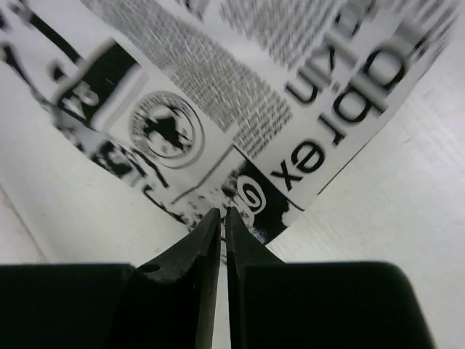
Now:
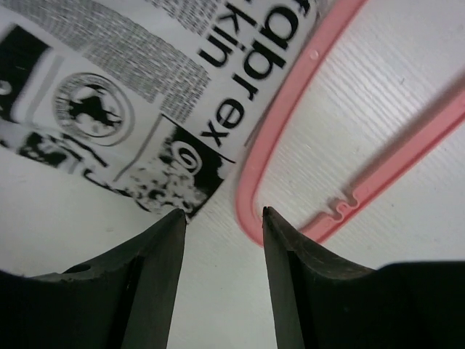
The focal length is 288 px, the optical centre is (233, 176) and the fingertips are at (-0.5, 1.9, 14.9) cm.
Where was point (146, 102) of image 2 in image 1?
[219, 131]
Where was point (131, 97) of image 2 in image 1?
[206, 123]
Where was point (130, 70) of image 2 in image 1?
[210, 95]
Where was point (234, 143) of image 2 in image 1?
[306, 190]
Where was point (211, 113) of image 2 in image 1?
[286, 153]
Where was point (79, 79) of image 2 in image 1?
[159, 98]
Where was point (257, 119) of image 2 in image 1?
[339, 168]
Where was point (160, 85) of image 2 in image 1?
[237, 115]
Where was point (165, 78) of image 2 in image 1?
[244, 108]
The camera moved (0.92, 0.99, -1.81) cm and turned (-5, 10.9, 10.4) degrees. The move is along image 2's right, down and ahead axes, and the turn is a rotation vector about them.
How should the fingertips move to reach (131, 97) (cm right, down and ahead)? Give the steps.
In image 1: (206, 123)
Lens distortion: small
Corrected for the turn = (206, 123) rotated by (5, -10.9, -10.4) degrees = (136, 105)
Disparity in y = 105 - 97 = 8 px, too small to triangulate
Depth by eye ≈ 18.3 cm
Right of the camera = (x - centre x) · depth / focal length = (131 - 233) · 18.3 / 288 = -6.5 cm
Down from the camera = (y - centre y) · depth / focal length = (97 - 176) · 18.3 / 288 = -5.0 cm
From the fingertips = (right, down, depth) - fingertips = (-6.5, -5.0, 18.3) - (-0.5, 1.9, 14.9) = (-6.0, -6.9, 3.4) cm
Between the fingers? no
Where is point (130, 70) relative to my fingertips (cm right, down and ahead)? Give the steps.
In image 1: (210, 95)
Lens distortion: small
Corrected for the turn = (210, 95) rotated by (5, -10.9, -10.4) degrees = (134, 74)
Disparity in x = 134 - 130 = 4 px, too small to triangulate
Depth by eye ≈ 17.8 cm
Right of the camera = (x - centre x) · depth / focal length = (130 - 233) · 17.8 / 288 = -6.4 cm
Down from the camera = (y - centre y) · depth / focal length = (70 - 176) · 17.8 / 288 = -6.6 cm
From the fingertips = (right, down, depth) - fingertips = (-6.4, -6.6, 17.8) - (-0.5, 1.9, 14.9) = (-5.9, -8.5, 2.9) cm
Between the fingers? no
